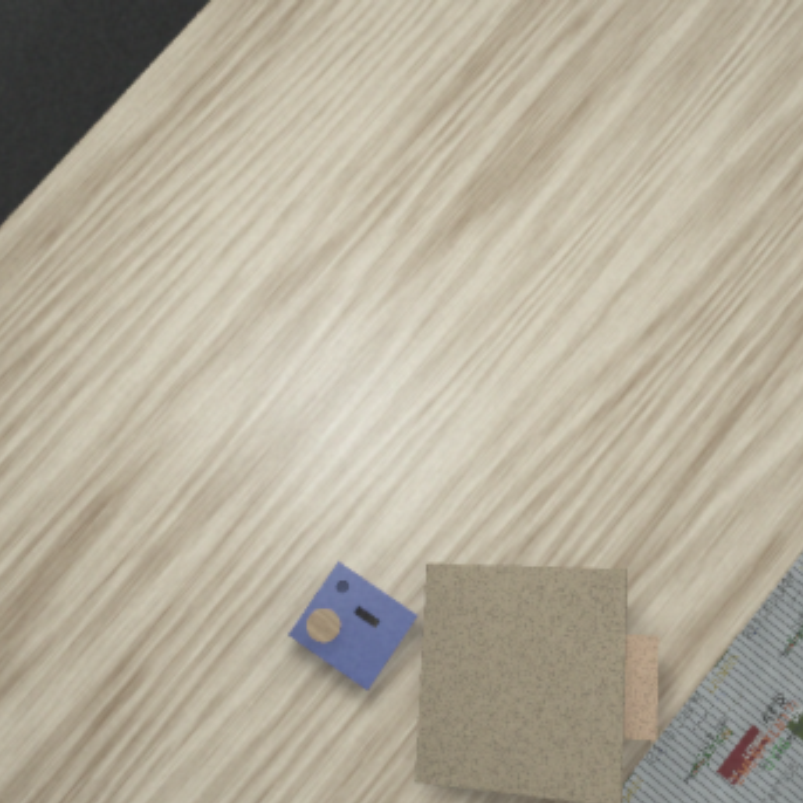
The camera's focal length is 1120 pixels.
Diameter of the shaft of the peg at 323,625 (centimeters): 2.2 cm
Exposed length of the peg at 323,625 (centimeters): 0.7 cm
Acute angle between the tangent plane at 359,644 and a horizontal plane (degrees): 0 degrees
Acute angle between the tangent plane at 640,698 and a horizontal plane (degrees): 0 degrees
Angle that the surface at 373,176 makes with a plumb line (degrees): 90 degrees
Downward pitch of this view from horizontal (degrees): 78 degrees
